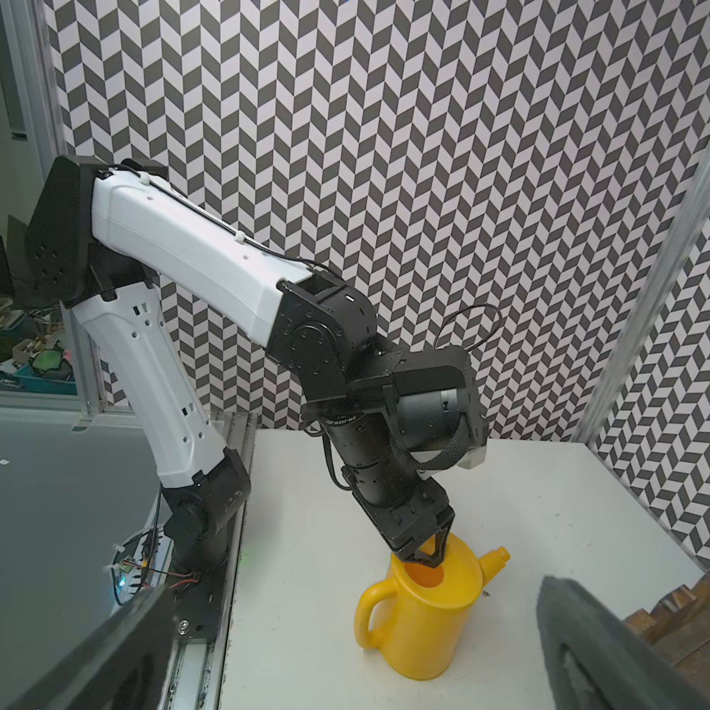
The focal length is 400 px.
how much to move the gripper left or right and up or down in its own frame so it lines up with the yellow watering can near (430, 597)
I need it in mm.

right by 99, then down by 263

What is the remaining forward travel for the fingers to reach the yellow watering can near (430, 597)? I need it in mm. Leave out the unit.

186

